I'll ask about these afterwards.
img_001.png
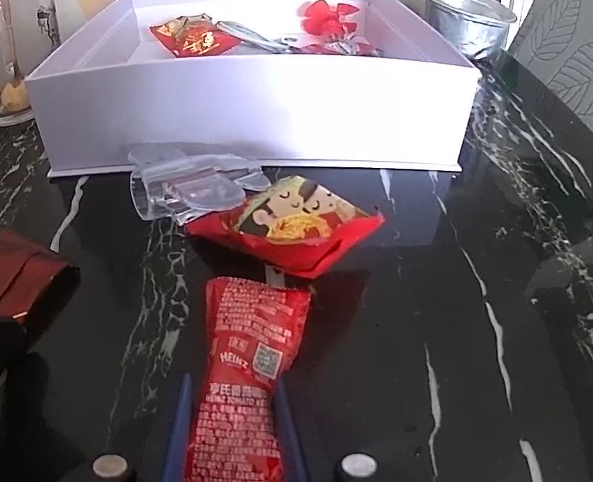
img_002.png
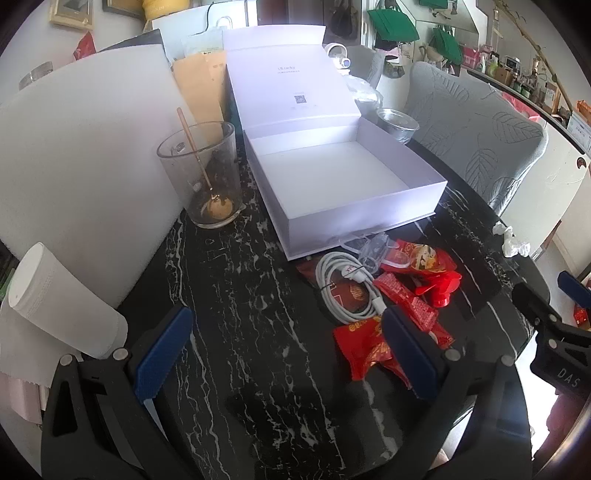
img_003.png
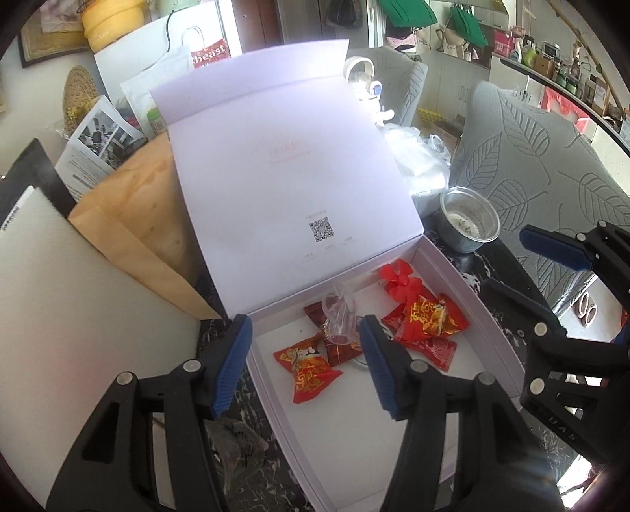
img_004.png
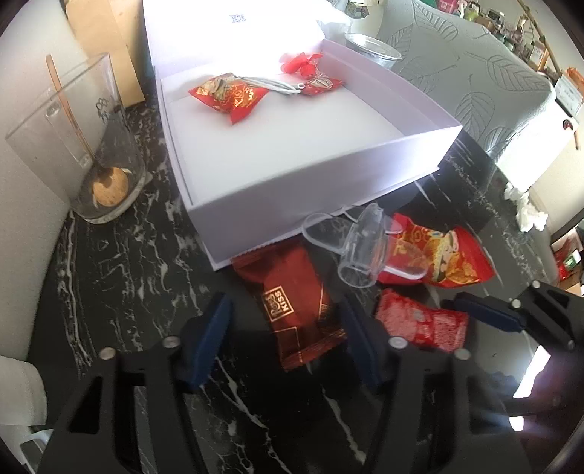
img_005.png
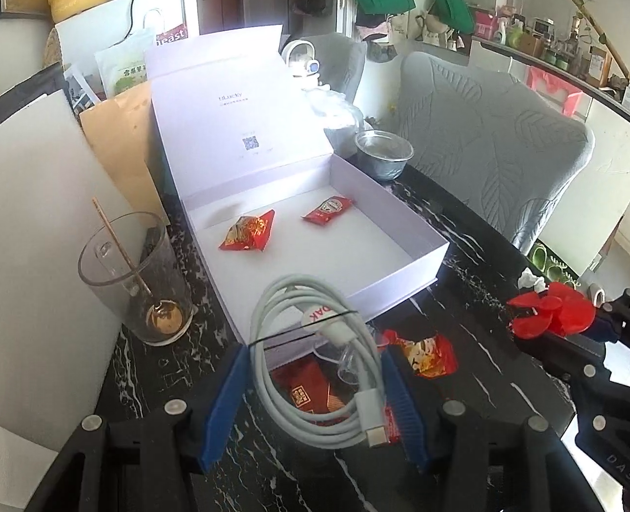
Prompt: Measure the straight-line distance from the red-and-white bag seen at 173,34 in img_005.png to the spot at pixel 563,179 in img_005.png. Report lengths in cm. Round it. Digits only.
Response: 116

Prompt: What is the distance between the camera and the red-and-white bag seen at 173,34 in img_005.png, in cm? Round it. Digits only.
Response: 73

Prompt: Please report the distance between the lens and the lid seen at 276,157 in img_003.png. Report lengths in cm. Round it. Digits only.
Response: 23

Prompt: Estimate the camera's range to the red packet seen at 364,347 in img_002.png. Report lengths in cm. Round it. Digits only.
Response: 16

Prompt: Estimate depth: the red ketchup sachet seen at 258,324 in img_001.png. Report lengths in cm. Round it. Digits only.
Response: 13

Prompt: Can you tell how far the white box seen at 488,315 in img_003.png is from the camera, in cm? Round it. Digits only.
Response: 18

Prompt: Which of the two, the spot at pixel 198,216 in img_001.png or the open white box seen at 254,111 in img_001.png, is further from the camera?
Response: open white box seen at 254,111 in img_001.png

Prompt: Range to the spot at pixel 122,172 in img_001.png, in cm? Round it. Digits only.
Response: 21

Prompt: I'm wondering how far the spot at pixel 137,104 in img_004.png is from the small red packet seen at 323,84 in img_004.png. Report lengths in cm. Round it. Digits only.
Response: 25

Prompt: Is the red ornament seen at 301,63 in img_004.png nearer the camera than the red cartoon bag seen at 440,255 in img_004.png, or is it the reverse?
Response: red cartoon bag

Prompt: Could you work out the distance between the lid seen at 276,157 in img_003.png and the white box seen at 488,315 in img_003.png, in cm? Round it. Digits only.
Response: 26

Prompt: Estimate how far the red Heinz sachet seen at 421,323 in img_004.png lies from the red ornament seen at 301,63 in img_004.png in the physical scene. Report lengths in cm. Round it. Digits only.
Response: 30

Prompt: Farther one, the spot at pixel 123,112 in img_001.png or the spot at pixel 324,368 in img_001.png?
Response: spot at pixel 123,112 in img_001.png

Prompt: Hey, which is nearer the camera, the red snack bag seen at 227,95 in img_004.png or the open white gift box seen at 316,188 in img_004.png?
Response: open white gift box

